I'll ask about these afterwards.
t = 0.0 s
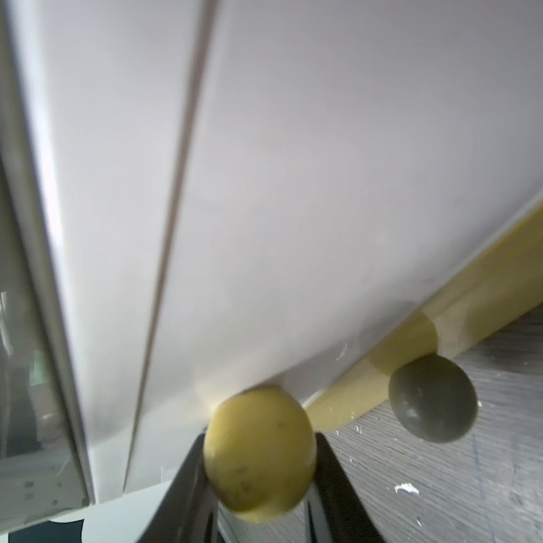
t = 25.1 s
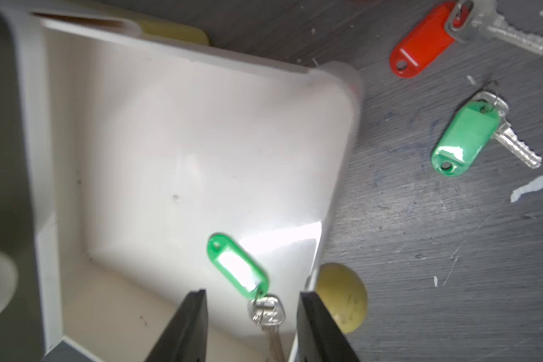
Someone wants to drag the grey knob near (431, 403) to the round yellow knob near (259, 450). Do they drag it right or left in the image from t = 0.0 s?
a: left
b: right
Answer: a
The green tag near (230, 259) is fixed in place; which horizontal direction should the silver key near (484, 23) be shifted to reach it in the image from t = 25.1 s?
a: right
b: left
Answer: b
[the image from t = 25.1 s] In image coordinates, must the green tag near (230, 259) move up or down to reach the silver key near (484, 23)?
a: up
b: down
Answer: a
